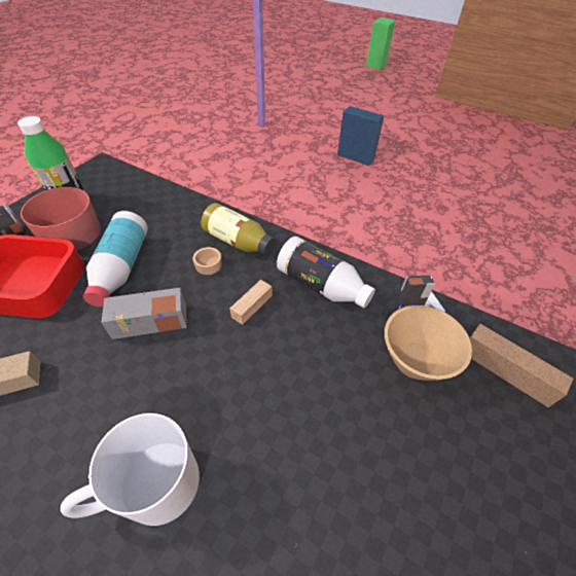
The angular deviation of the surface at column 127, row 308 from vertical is 90°.
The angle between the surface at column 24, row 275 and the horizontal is 0°.
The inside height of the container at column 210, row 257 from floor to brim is 14 millimetres.
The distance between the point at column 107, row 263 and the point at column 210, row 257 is 148 millimetres.
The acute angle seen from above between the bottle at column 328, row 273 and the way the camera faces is 54°.
